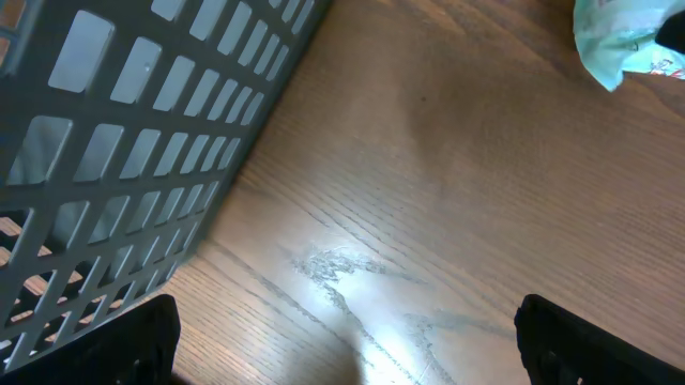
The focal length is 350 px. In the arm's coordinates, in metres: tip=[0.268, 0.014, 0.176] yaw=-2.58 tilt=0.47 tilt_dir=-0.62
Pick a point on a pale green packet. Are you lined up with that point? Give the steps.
Pale green packet: pixel (617, 25)
Going straight down, the gripper lands at: (388, 230)
Gap right in the image ≈ 0.141 m
Gap up in the image ≈ 0.136 m
Image right, in the arm's axes = (cos(yaw), sin(yaw)) = (cos(-2.58), sin(-2.58)) = (-0.846, -0.533)
Image up, in the arm's axes = (-sin(yaw), cos(yaw)) = (0.533, -0.846)
Move = gap right × image right + gap up × image up = 0.141 × (-0.846, -0.533) + 0.136 × (0.533, -0.846) = (-0.047, -0.190) m
Goal = tip + move = (0.268, 0.014) + (-0.047, -0.190) = (0.221, -0.176) m
Length of the move = √((-0.047)² + (-0.190)²) = 0.196 m
Lined up (within 0.02 m)? 0.196 ≥ 0.02, so no
